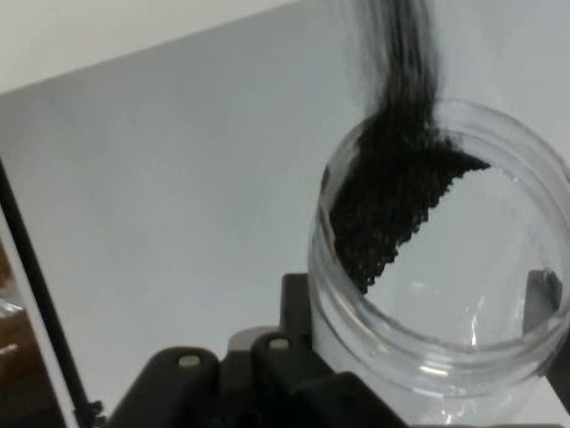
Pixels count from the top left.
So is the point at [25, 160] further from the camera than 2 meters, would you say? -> nope
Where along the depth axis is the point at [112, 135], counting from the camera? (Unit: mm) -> 1127
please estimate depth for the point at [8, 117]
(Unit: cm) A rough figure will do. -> 114
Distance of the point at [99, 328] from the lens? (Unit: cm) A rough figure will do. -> 114
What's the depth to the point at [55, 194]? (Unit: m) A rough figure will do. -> 1.14
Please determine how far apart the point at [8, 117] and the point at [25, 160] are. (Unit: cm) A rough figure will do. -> 7
